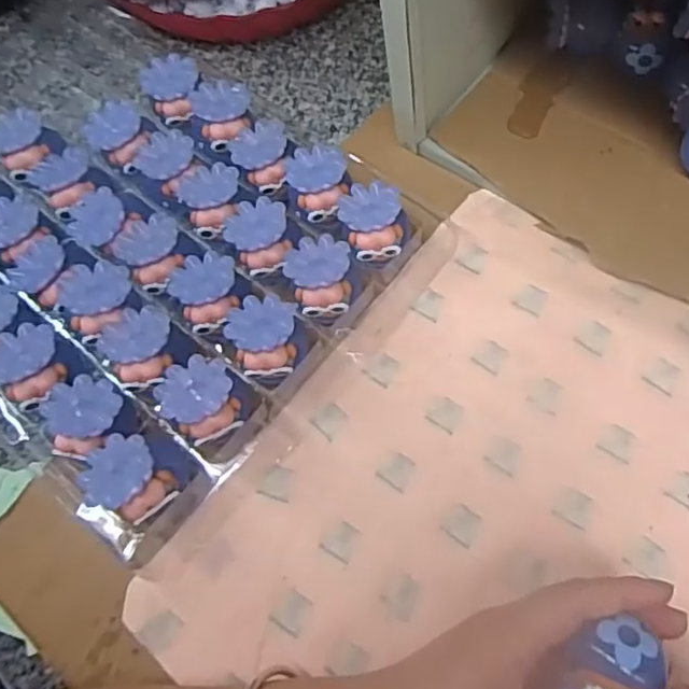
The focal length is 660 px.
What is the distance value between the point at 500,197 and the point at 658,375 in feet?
0.505

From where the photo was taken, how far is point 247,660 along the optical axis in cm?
35.5

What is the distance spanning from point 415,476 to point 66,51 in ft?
1.473

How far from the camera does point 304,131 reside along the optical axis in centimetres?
48.7

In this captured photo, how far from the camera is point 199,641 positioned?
36.4 centimetres

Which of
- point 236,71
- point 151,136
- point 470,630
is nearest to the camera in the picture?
point 470,630

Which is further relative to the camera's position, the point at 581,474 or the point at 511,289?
the point at 511,289

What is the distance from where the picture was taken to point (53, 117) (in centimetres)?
52.3

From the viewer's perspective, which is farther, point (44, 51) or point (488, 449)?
point (44, 51)

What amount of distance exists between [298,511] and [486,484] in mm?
104

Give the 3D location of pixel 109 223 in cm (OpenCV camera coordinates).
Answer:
(-14.1, -7.6, 42.0)

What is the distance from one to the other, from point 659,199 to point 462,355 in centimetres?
16.3

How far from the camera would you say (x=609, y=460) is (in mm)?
359

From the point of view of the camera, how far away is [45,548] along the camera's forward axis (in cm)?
39.5

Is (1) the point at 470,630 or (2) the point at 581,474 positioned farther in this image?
(2) the point at 581,474

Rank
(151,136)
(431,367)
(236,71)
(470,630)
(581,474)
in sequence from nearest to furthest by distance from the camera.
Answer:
(470,630)
(581,474)
(431,367)
(151,136)
(236,71)

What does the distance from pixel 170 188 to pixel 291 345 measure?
13.9 cm

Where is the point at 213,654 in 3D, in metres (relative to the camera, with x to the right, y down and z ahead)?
(-0.062, 0.152, 0.359)

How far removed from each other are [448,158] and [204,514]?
0.266 metres

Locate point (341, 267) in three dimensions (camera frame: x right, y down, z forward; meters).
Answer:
(0.000, -0.044, 0.373)

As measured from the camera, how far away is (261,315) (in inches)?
14.69

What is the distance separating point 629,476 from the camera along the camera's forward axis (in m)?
0.355

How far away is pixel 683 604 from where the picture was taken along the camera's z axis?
12.95 inches
